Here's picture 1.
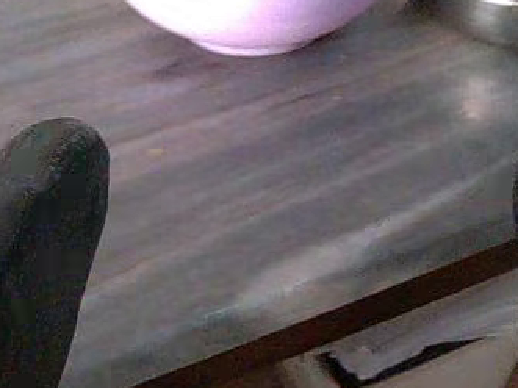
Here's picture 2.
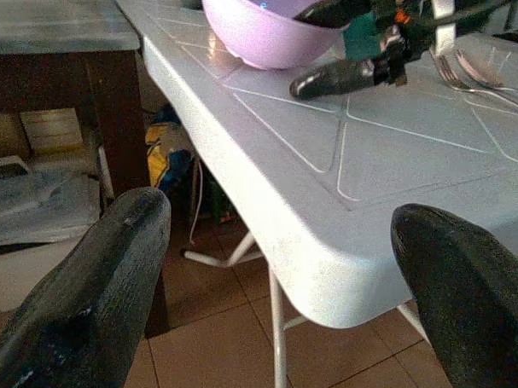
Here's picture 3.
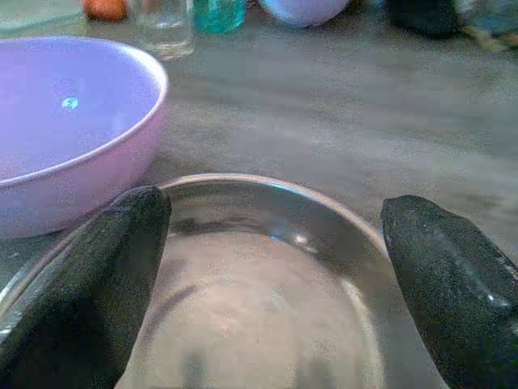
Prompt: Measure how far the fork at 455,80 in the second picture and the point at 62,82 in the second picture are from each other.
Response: 463 millimeters

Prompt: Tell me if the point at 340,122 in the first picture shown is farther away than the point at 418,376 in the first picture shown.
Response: No

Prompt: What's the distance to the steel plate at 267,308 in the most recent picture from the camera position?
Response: 143 millimeters

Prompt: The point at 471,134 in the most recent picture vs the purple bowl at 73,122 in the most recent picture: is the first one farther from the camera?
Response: Yes

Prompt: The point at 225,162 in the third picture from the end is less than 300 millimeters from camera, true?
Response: Yes

